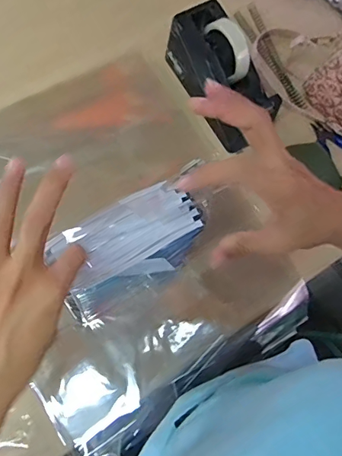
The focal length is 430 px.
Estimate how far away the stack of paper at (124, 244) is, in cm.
42.2
